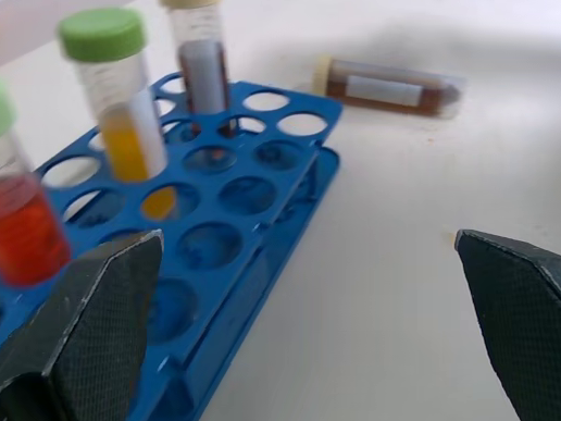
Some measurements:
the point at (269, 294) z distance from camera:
8.3 inches
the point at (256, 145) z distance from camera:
9.2 inches
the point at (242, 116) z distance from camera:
10.1 inches
